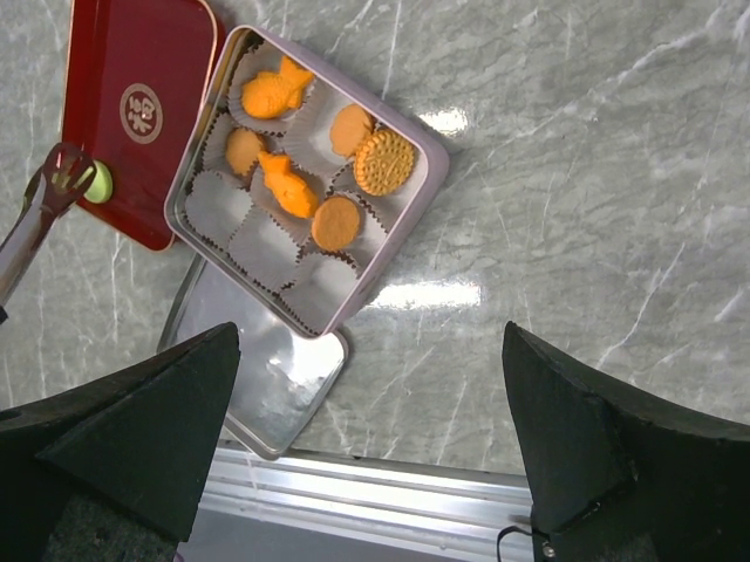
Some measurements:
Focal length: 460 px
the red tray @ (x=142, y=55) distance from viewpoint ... 431 millimeters
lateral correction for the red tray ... Left
